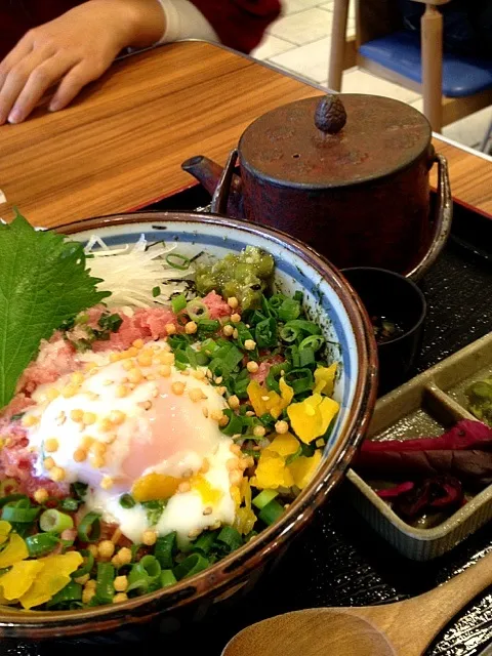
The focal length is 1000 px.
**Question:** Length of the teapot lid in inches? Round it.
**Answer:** 4 in.

